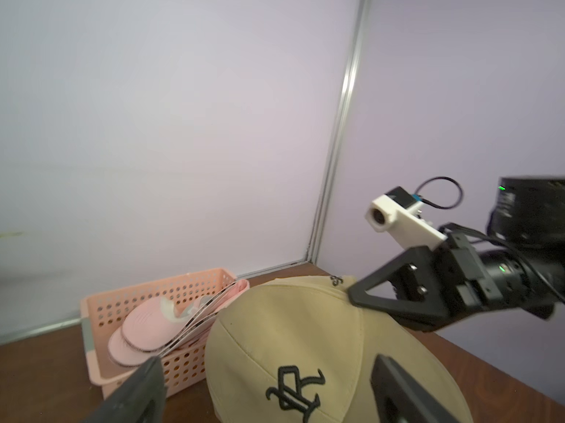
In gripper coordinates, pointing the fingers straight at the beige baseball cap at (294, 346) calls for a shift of 2.5 cm to the right and 9.1 cm down.
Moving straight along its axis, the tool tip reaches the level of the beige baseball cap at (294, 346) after 7.9 cm.
